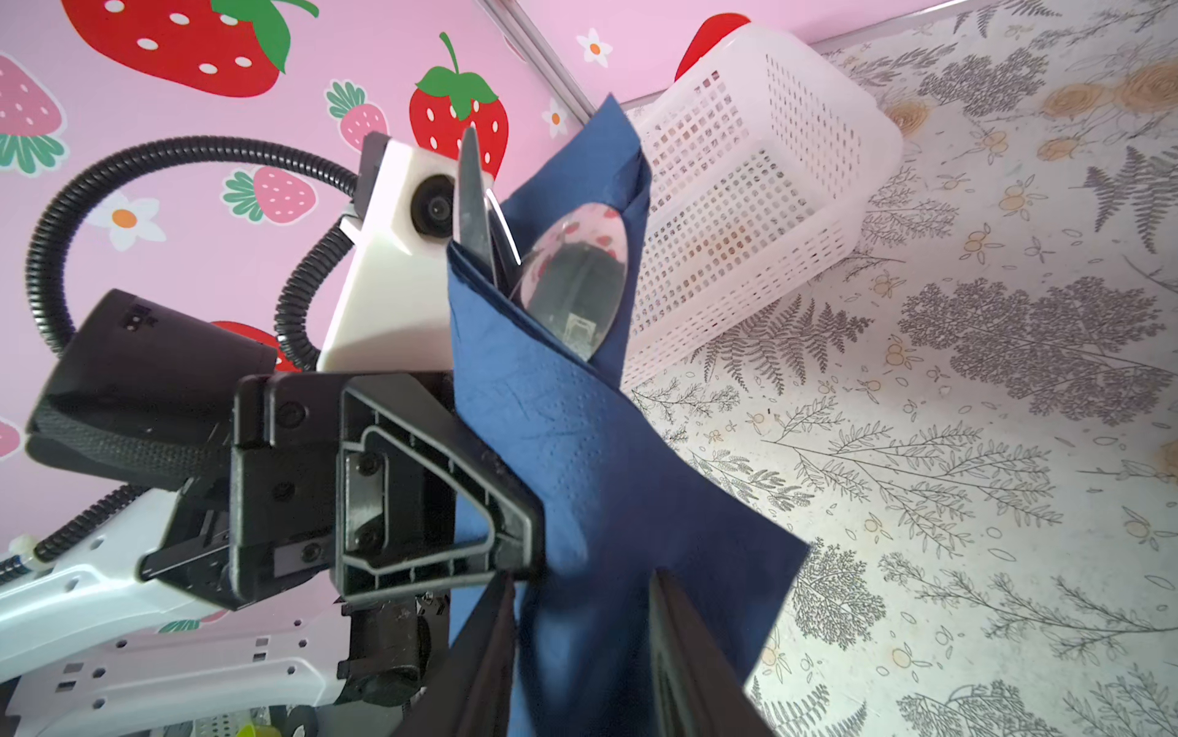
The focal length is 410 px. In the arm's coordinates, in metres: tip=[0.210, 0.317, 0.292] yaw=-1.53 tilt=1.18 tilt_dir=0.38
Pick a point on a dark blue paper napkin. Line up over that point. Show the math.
Dark blue paper napkin: pixel (606, 459)
Spot straight below the gripper: (578, 596)
Error right in the picture ≈ 0.021 m
Error up in the picture ≈ 0.021 m
Picture right, in the arm's axes = (cos(yaw), sin(yaw)) = (cos(-1.53), sin(-1.53)) = (0.041, -0.999)
Picture up, in the arm's axes = (-sin(yaw), cos(yaw)) = (0.999, 0.041)
Move = error right * picture right + error up * picture up = 0.021 * (0.041, -0.999) + 0.021 * (0.999, 0.041) = (0.022, -0.020) m
Goal = tip + move = (0.210, 0.317) + (0.022, -0.020) = (0.232, 0.297) m
Distance to move = sqrt(0.022^2 + (-0.020)^2) = 0.030 m
Lined up already (within 0.02 m)? 0.030 >= 0.02, so no
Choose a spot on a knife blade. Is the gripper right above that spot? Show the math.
Knife blade: pixel (474, 198)
Spot straight below the gripper: (578, 596)
Error right in the picture ≈ 0.002 m
Error up in the picture ≈ 0.087 m
Picture right, in the arm's axes = (cos(yaw), sin(yaw)) = (cos(-1.53), sin(-1.53)) = (0.041, -0.999)
Picture up, in the arm's axes = (-sin(yaw), cos(yaw)) = (0.999, 0.041)
Move = error right * picture right + error up * picture up = 0.002 * (0.041, -0.999) + 0.087 * (0.999, 0.041) = (0.087, 0.002) m
Goal = tip + move = (0.210, 0.317) + (0.087, 0.002) = (0.297, 0.319) m
Distance to move = sqrt(0.087^2 + 0.002^2) = 0.087 m
Lined up (within 0.02 m)? 0.087 >= 0.02, so no
